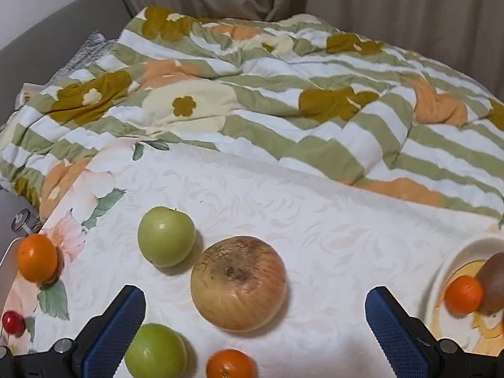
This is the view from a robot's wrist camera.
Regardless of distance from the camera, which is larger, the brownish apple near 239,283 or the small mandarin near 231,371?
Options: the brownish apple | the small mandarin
the brownish apple
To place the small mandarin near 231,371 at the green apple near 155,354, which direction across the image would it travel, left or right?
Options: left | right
left
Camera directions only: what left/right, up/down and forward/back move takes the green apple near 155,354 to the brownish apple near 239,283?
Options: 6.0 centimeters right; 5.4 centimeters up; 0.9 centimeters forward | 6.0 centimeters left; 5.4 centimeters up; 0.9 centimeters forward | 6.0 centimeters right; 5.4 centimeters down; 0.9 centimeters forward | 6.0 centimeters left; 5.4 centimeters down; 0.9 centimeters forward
6.0 centimeters right; 5.4 centimeters up; 0.9 centimeters forward
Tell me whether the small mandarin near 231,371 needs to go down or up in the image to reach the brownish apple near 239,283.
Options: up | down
up
